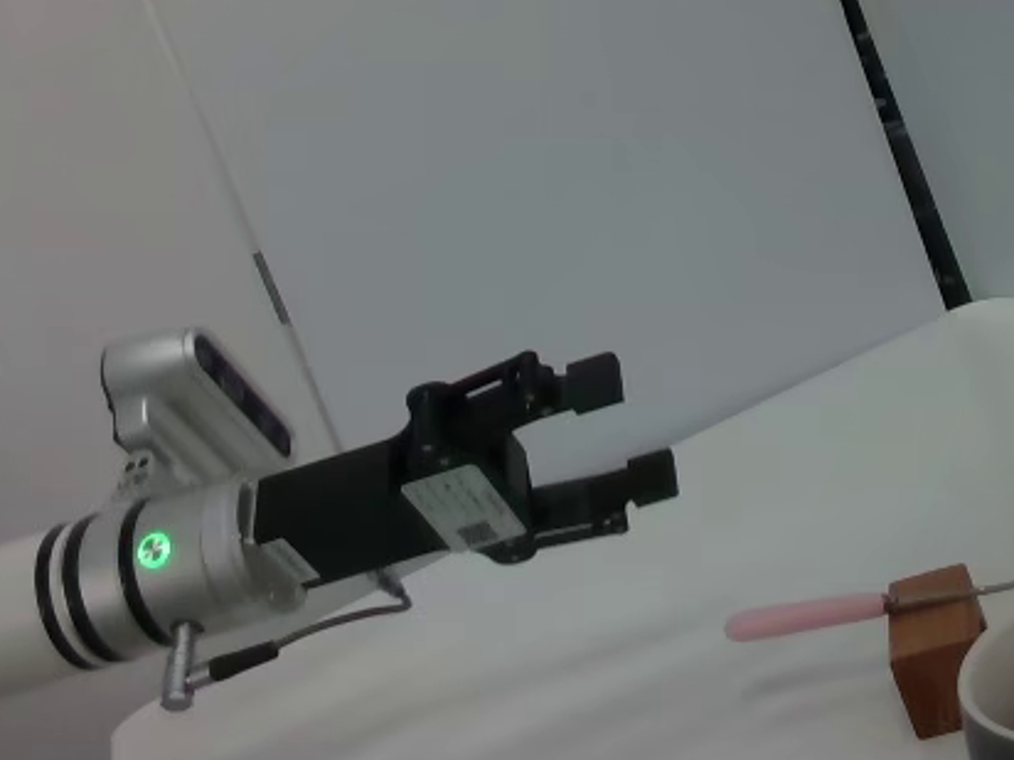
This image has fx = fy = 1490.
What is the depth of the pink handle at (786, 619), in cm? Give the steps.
Physical span ~ 6.3 cm
Edge pixels: (726, 629), (884, 603)
Apparent span = sqrt((884 - 726)**2 + (629 - 603)**2) = 160 px
Distance from the camera = focal length * physical span / apparent span = 1490 * 6.3 / 160 = 58.7 cm
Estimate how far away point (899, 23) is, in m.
0.949
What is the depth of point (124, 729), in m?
0.774
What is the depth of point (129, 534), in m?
0.540
